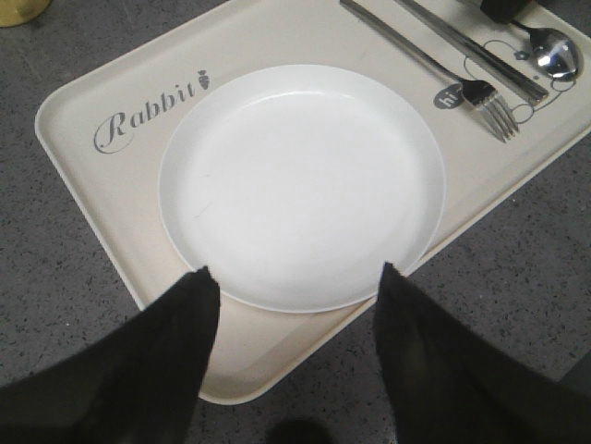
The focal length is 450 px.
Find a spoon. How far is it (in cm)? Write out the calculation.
Position in the image: (555, 50)
Edges: (534, 55), (565, 35)
Apparent size = sqrt((565 - 534)^2 + (55 - 35)^2) = 37 px
Actual size ≈ 2.9 cm
Depth = focal length * actual size / apparent size = 450 * 2.9 / 37 = 35.3 cm
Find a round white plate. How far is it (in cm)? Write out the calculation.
Position in the image: (302, 176)
Edges: (160, 188), (444, 188)
Apparent size = 444 - 160 = 284 px
Actual size ≈ 18.2 cm
Depth = focal length * actual size / apparent size = 450 * 18.2 / 284 = 28.8 cm
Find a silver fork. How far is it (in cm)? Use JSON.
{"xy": [478, 92], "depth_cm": 32.9}
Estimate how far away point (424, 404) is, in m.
0.088
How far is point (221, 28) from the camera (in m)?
0.383
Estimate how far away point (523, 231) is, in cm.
28.7
